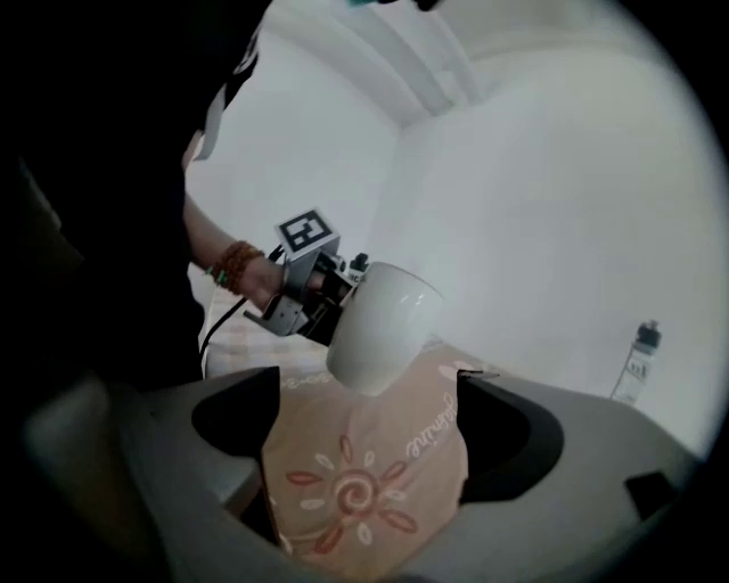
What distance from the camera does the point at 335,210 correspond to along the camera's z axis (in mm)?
795

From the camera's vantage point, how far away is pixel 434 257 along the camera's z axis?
0.629 metres

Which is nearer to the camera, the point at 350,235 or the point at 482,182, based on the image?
the point at 482,182

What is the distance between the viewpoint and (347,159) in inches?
29.39

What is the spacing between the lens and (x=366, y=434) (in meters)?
0.159

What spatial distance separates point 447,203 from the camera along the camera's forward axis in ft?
1.993

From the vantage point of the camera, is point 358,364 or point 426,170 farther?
point 426,170

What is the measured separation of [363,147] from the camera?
76.5 cm

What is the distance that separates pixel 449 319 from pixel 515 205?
1.466 feet

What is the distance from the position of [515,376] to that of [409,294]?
1.726 ft

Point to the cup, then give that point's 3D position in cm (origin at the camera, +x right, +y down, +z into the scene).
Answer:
(382, 323), at (1.1, 2.5, 11.4)

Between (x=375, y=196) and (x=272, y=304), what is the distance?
898 millimetres

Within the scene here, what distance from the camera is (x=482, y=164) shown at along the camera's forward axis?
499 millimetres

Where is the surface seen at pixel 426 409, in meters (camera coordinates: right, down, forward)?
(0.092, 0.185, 0.219)

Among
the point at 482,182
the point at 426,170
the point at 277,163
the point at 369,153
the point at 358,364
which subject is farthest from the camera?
the point at 369,153

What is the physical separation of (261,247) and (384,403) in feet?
2.401

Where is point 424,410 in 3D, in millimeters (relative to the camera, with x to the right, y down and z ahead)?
(88, 184, 215)

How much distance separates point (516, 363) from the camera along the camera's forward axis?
37.7cm
